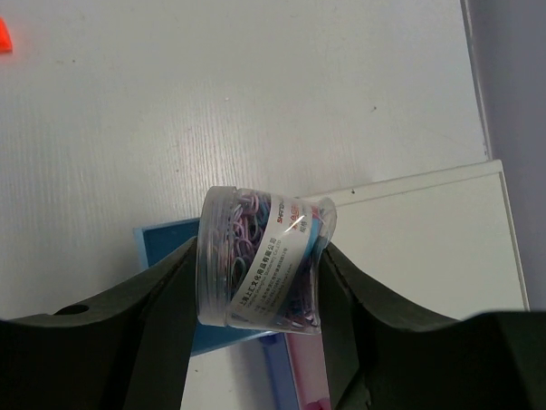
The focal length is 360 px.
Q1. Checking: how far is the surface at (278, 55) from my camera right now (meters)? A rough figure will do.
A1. 0.39 meters.

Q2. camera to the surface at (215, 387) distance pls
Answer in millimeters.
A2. Approximately 100 millimeters.

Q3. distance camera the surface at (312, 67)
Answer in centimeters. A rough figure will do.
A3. About 40 centimeters.

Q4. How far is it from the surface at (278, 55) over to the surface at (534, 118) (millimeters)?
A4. About 338 millimeters apart.

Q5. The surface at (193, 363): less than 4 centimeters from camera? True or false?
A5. false

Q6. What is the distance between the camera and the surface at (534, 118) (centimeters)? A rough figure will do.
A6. The depth is 45 centimeters.

